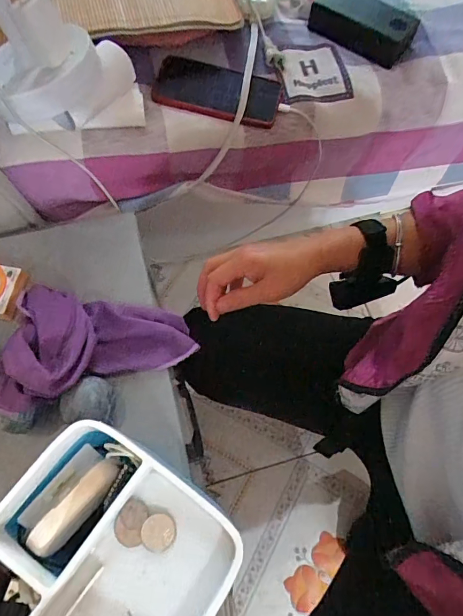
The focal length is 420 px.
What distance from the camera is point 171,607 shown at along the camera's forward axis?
278mm

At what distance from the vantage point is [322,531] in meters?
0.777

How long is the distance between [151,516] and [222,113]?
0.477 meters

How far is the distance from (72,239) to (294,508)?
0.627 metres

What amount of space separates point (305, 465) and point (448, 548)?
54.4 cm

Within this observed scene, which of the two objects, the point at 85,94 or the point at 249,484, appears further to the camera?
the point at 249,484

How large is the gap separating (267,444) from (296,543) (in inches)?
7.12

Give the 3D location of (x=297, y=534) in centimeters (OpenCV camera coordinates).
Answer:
(12.2, 41.9, 77.7)

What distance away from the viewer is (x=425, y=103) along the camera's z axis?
0.588m

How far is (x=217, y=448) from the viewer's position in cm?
82.9

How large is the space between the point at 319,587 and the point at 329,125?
2.514ft

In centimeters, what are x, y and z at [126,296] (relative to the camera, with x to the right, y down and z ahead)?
(-12.6, -1.4, 50.6)

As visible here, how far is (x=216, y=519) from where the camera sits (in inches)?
11.47

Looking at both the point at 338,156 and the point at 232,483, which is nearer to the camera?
the point at 338,156

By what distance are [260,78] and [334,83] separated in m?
0.102

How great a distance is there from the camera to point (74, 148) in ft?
1.691

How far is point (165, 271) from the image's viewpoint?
3.250 feet

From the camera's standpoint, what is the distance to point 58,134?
508mm

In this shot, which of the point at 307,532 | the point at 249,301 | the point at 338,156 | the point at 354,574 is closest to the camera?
the point at 249,301

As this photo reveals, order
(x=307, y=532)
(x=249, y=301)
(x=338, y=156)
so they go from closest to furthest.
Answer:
1. (x=249, y=301)
2. (x=338, y=156)
3. (x=307, y=532)

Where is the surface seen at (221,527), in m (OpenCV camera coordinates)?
(-0.007, 0.152, 0.291)

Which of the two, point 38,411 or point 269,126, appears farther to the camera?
point 269,126

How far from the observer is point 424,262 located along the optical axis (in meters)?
0.439
